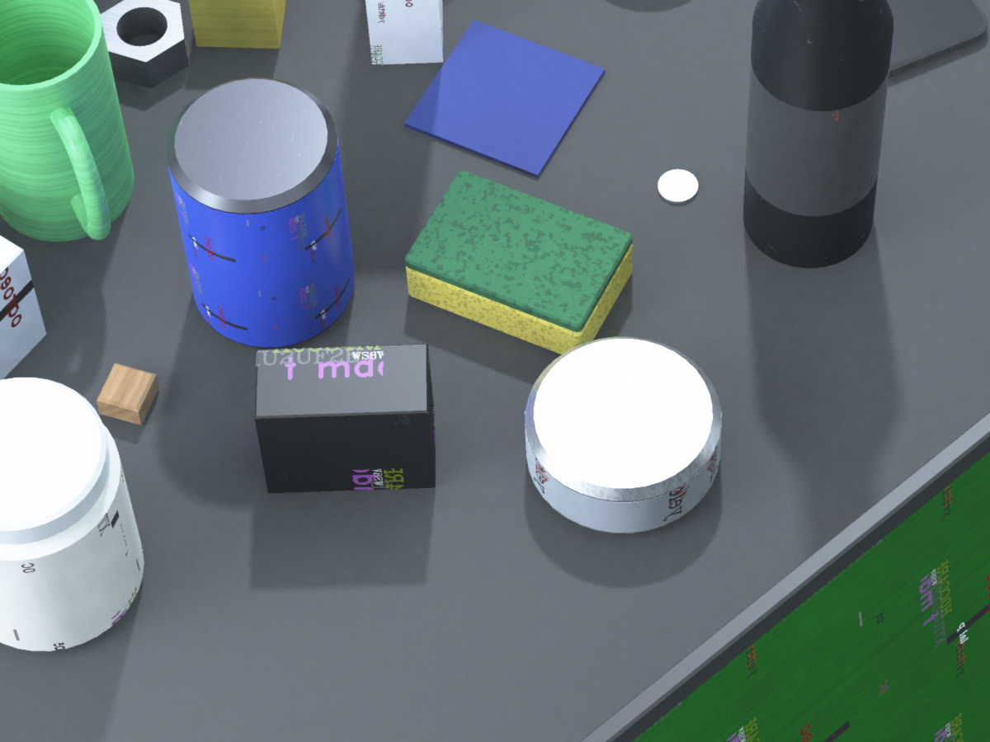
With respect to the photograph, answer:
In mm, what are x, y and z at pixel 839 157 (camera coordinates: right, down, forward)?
(150, -93, 1379)

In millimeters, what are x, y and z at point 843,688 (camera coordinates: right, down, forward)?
(127, 116, 1150)

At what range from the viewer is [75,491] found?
1272 mm

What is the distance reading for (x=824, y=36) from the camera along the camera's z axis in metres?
1.32

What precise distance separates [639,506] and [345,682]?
14.6 centimetres

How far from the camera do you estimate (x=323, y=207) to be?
1.36 m

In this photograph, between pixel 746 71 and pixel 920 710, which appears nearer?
pixel 920 710

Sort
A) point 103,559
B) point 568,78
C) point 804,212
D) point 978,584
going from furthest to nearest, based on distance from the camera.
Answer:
point 568,78 → point 804,212 → point 103,559 → point 978,584

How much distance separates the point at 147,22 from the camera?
1530 millimetres

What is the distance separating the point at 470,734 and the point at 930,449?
0.24 m

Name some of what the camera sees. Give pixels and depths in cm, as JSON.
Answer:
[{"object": "sponge", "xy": [519, 264], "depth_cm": 141.7}, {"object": "coin", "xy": [677, 186], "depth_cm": 147.2}]

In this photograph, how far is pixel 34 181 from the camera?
1.43m

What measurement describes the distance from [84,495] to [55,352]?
175 millimetres

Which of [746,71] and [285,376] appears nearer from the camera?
[285,376]

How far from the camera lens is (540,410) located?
4.482 feet

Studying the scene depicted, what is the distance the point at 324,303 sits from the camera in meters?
1.42

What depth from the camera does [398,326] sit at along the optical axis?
1.44 metres

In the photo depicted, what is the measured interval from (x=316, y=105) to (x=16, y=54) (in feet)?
0.55
